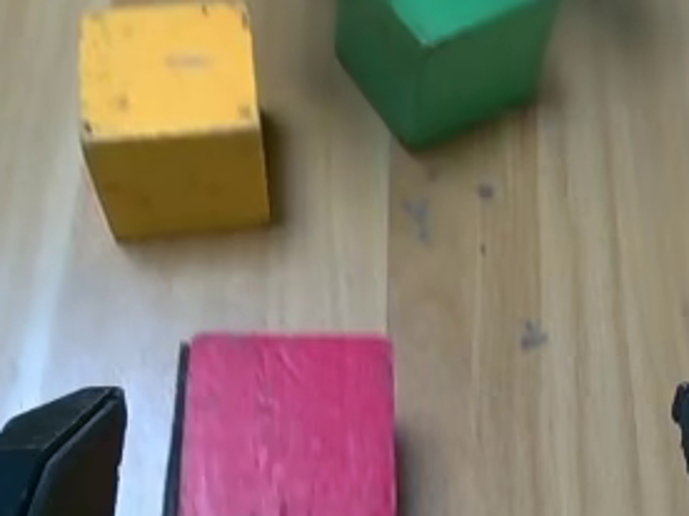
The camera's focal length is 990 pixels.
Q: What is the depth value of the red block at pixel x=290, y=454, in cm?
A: 17.6 cm
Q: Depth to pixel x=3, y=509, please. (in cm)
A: 8.8 cm
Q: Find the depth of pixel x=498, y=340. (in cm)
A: 23.3 cm
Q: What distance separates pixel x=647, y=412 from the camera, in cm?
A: 22.5 cm
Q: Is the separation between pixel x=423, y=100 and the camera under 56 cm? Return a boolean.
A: true
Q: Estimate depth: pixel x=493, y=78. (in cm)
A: 25.2 cm
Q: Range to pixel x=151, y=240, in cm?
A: 24.4 cm
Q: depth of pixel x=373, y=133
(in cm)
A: 26.3 cm
